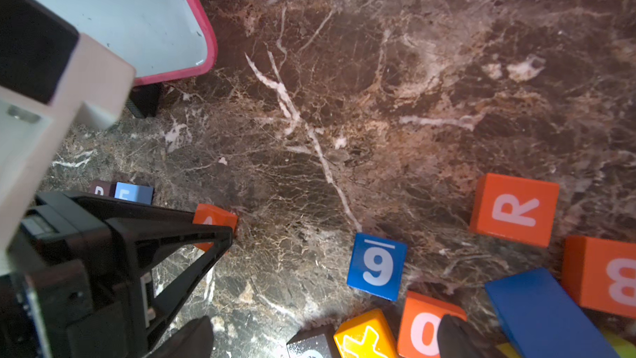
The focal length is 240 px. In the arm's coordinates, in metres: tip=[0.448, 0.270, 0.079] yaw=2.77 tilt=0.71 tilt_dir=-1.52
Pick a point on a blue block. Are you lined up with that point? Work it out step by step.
Blue block: pixel (551, 332)
Going straight down, the gripper lands at: (353, 298)
Error right in the picture ≈ 0.092 m
Error up in the picture ≈ -0.002 m
Picture right, in the arm's axes = (cos(yaw), sin(yaw)) = (cos(2.77), sin(2.77)) = (-0.932, 0.363)
Picture up, in the arm's axes = (-sin(yaw), cos(yaw)) = (-0.363, -0.932)
Move = error right × picture right + error up × picture up = 0.092 × (-0.932, 0.363) + (-0.002) × (-0.363, -0.932) = (-0.085, 0.035) m
Target = tip + move = (0.448, 0.270) + (-0.085, 0.035) = (0.363, 0.305) m
Distance to move = √((-0.085)² + 0.035²) = 0.092 m
Lined up (within 0.02 m)? 0.092 ≥ 0.02, so no
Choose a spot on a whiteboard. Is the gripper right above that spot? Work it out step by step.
Whiteboard: pixel (139, 18)
Going straight down, the gripper lands at: (353, 298)
Error right in the picture ≈ -0.137 m
Error up in the picture ≈ 0.180 m
Picture right, in the arm's axes = (cos(yaw), sin(yaw)) = (cos(2.77), sin(2.77)) = (-0.932, 0.363)
Picture up, in the arm's axes = (-sin(yaw), cos(yaw)) = (-0.363, -0.932)
Move = error right × picture right + error up × picture up = -0.137 × (-0.932, 0.363) + 0.180 × (-0.363, -0.932) = (0.062, -0.217) m
Target = tip + move = (0.448, 0.270) + (0.062, -0.217) = (0.510, 0.053) m
Distance to move = √(0.062² + (-0.217)²) = 0.226 m
Lined up (within 0.02 m)? 0.226 ≥ 0.02, so no
